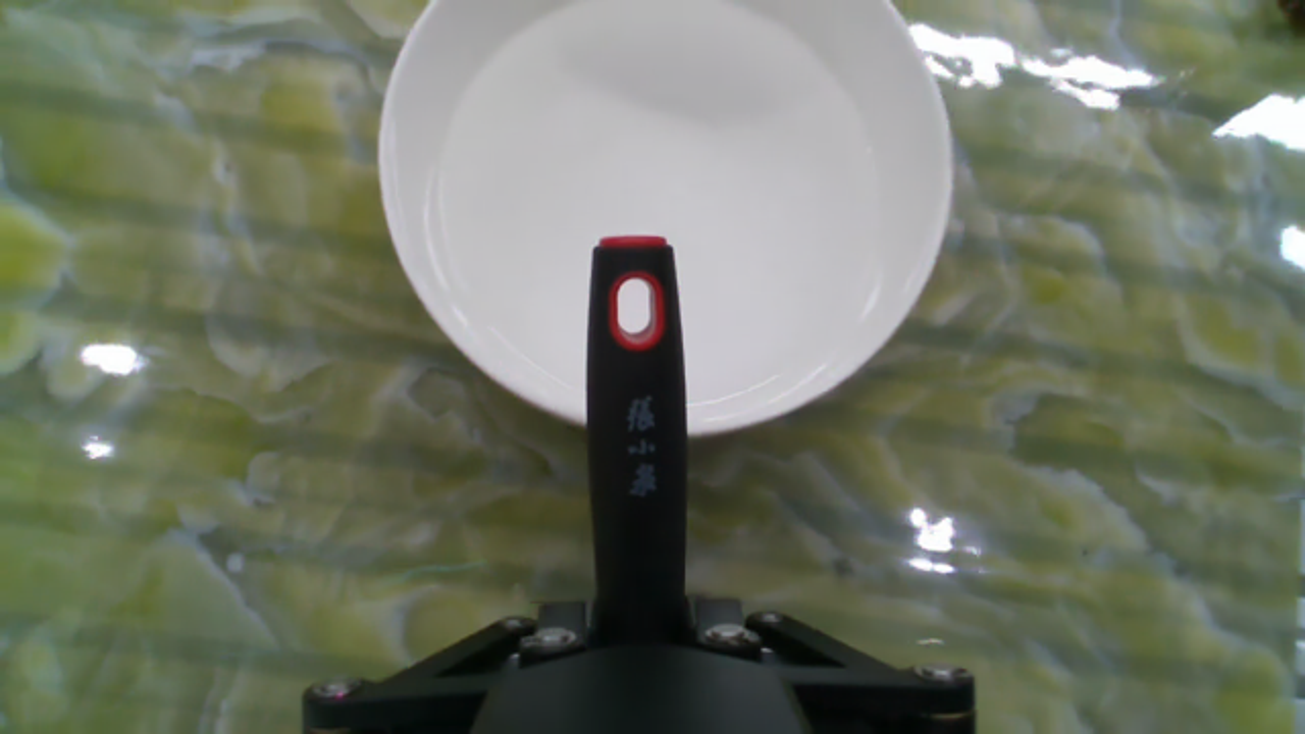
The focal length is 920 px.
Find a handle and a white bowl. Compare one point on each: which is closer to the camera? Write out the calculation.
Handle: at (637, 359), depth: about 14.3 cm
White bowl: at (722, 125), depth: about 36.1 cm
Compare the depths: 14.3 < 36.1
Closer to the camera: handle
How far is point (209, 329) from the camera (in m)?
0.356
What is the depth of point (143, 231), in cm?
36.0
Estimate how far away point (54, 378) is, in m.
0.349
